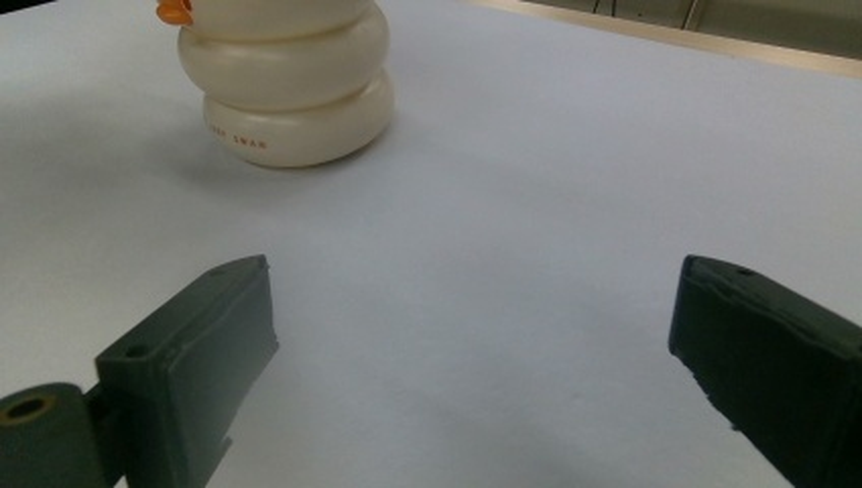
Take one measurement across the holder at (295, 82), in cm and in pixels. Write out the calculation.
Real size ≈ 9.4 cm
Opposite edges: (196, 84), (391, 84)
Apparent size = 391 - 196 = 195 px
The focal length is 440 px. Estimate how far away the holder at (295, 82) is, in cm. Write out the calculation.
Distance = focal length * real size / apparent size = 440 * 9.4 / 195 = 21.2 cm
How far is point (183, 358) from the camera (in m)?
0.060
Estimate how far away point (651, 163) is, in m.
0.228
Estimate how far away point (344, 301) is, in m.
0.169
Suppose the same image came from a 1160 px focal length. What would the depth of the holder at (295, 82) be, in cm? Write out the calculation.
Distance = focal length * real size / apparent size = 1160 * 9.4 / 195 = 55.9 cm
